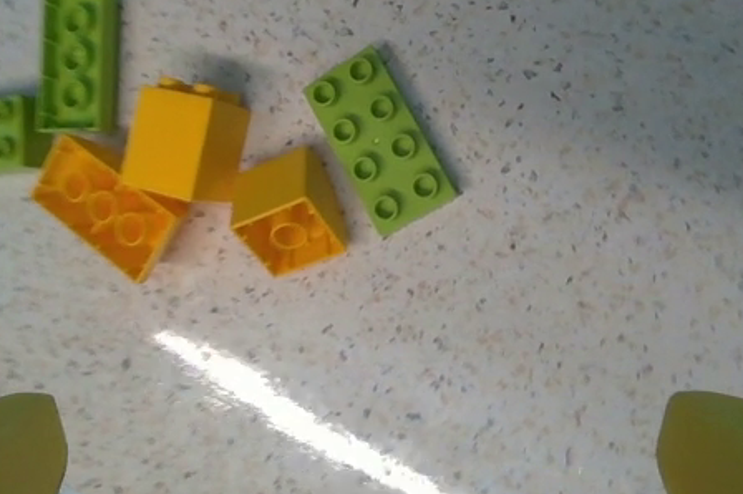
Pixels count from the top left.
Question: What would you say the width of the green brick at (382, 148) is? Report lengths in cm. A rough figure will do. Number only.
Answer: 3

Question: What's the biggest dimension of the green brick at (382, 148)? Report lengths in cm. A rough figure will do. Number only.
Answer: 6

Question: Work out how far the orange lego at (126, 222) is from the green brick at (382, 148). Report lengths in cm. A rough figure will do. Number only.
Answer: 10

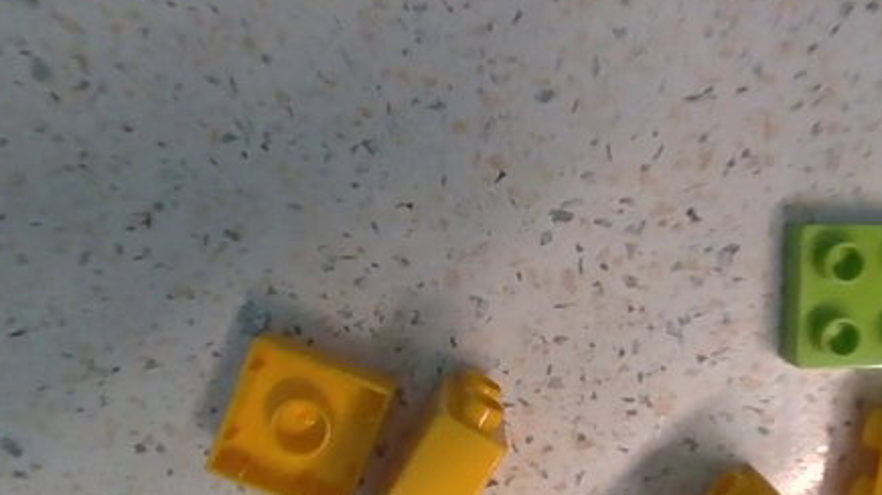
Question: What would you say the width of the orange lego at (307, 410) is? Report lengths in cm. A rough figure will do. Number only.
Answer: 3

